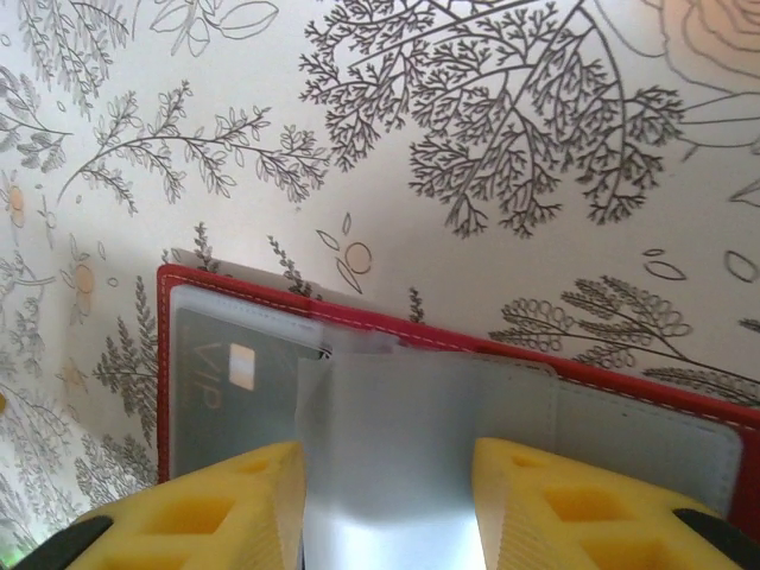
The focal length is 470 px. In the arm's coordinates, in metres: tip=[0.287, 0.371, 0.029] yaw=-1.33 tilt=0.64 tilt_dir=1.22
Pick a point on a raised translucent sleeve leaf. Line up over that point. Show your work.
Raised translucent sleeve leaf: pixel (392, 439)
Going straight down, the gripper lands at: (411, 443)
Offset right in the picture ≈ -0.004 m
Offset up in the picture ≈ 0.000 m
Picture right, in the arm's axes = (cos(yaw), sin(yaw)) = (cos(-1.33), sin(-1.33)) = (0.238, -0.971)
Picture up, in the arm's axes = (-sin(yaw), cos(yaw)) = (0.971, 0.238)
Move = offset right × picture right + offset up × picture up = -0.004 × (0.238, -0.971) + 0.000 × (0.971, 0.238) = (-0.001, 0.004) m
Goal = tip + move = (0.287, 0.371) + (-0.001, 0.004) = (0.286, 0.375) m
Length of the move = √((-0.001)² + 0.004²) = 0.004 m
Lined up to begin with (within 0.02 m)? 0.004 < 0.02, so yes
